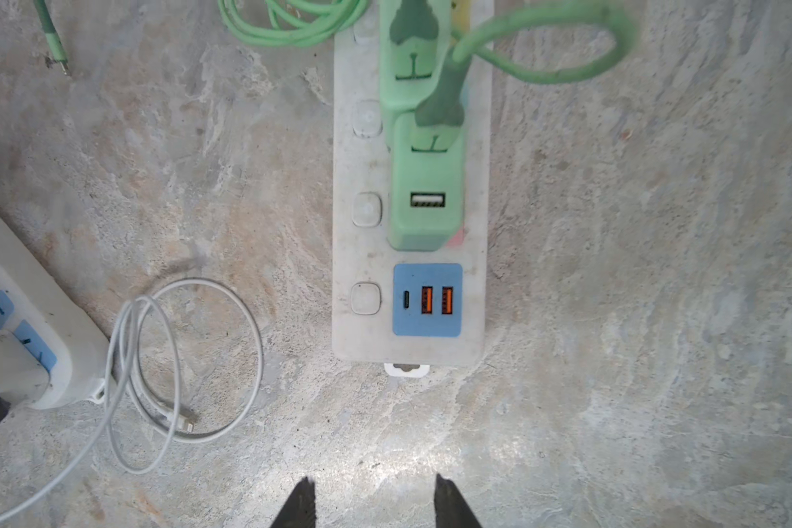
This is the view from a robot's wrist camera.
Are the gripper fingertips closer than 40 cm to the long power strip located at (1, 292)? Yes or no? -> Yes.
